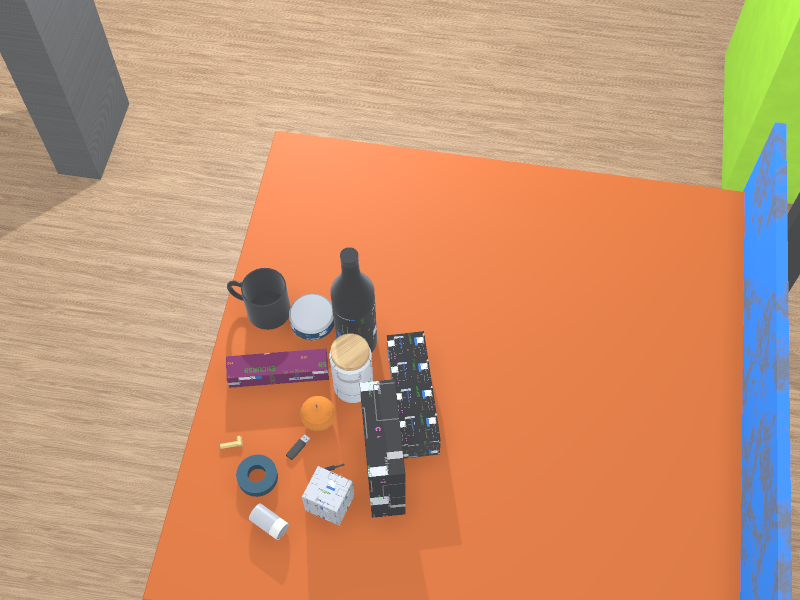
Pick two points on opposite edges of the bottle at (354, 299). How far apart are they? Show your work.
Physical size ≈ 7.3 cm
Edge pixels: (331, 301), (374, 299)
Apparent size = sqrt((374 - 331)^2 + (301 - 299)^2) = 43 px
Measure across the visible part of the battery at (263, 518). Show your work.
Physical size ≈ 6.5 cm
Edge pixels: (253, 510), (284, 533)
Apparent size = sqrt((284 - 253)^2 + (533 - 510)^2) = 39 px
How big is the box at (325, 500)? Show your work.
Physical size ≈ 7.7 cm
Edge pixels: (319, 515), (337, 474)
Apparent size = sqrt((337 - 319)^2 + (515 - 474)^2) = 45 px
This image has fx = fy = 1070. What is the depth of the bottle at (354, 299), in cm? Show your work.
Distance from the camera = focal length * physical size / apparent size = 1070 * 7.3 / 43 = 181.7 cm
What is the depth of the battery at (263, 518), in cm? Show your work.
Distance from the camera = focal length * physical size / apparent size = 1070 * 6.5 / 39 = 178.3 cm
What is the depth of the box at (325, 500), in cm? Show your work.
Distance from the camera = focal length * physical size / apparent size = 1070 * 7.7 / 45 = 183.1 cm
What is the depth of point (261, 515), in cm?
179.5
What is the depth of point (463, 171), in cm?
218.4
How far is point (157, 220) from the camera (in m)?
3.25
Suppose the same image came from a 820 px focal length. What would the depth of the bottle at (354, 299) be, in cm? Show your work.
Distance from the camera = focal length * physical size / apparent size = 820 * 7.3 / 43 = 139.2 cm
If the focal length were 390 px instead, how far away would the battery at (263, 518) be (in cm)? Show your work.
Distance from the camera = focal length * physical size / apparent size = 390 * 6.5 / 39 = 65.0 cm
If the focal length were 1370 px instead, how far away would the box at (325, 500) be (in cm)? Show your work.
Distance from the camera = focal length * physical size / apparent size = 1370 * 7.7 / 45 = 234.4 cm
